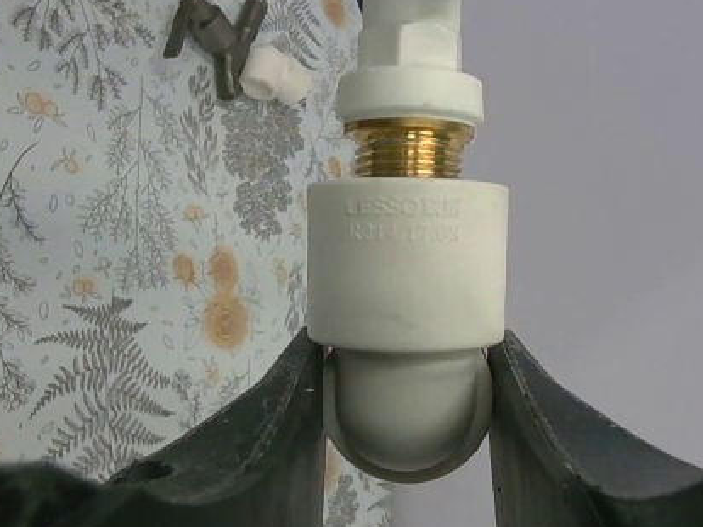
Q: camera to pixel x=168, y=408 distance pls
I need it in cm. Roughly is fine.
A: 48
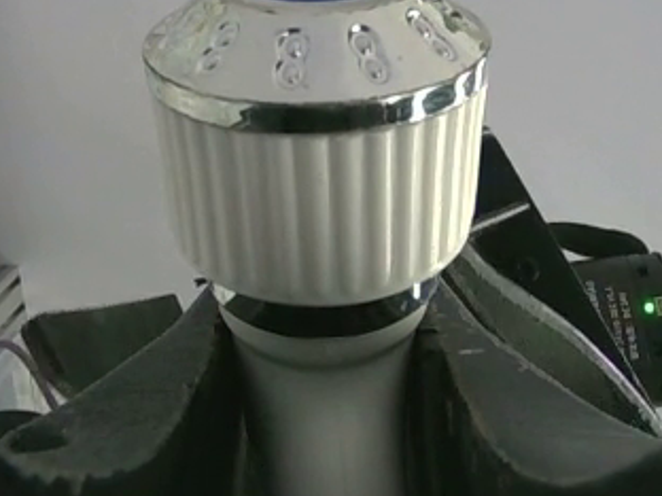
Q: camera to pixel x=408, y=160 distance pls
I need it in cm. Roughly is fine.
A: 9
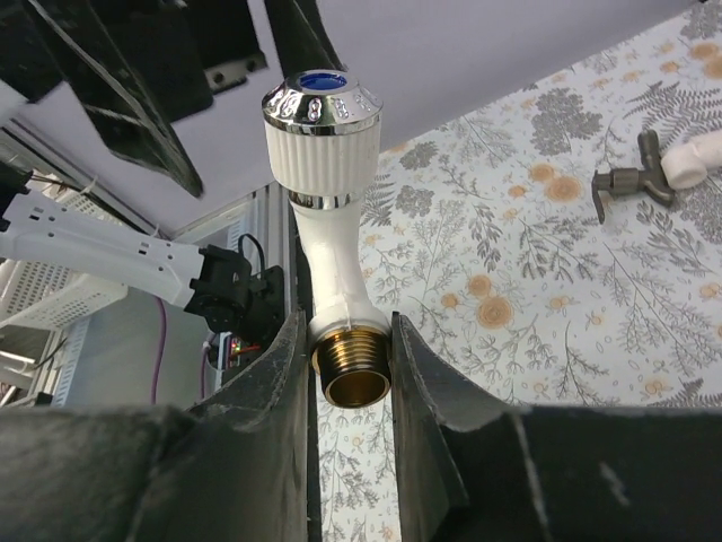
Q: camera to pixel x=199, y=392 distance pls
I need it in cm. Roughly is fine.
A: 63
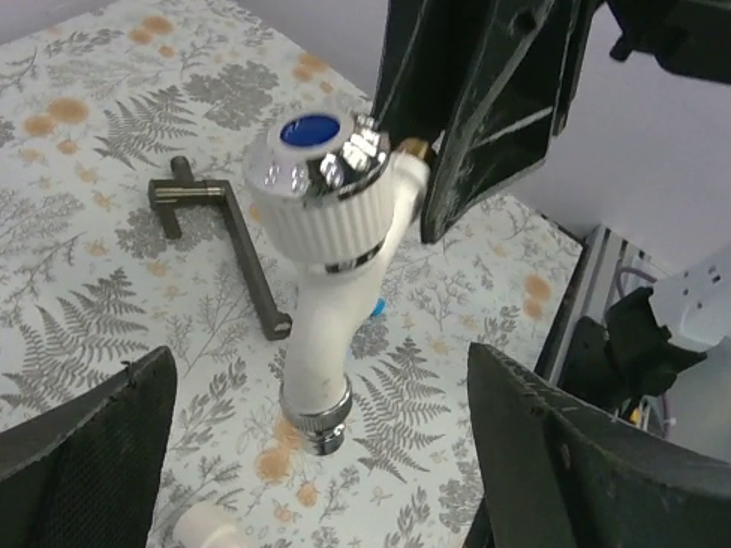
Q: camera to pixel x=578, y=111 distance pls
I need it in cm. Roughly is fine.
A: 81
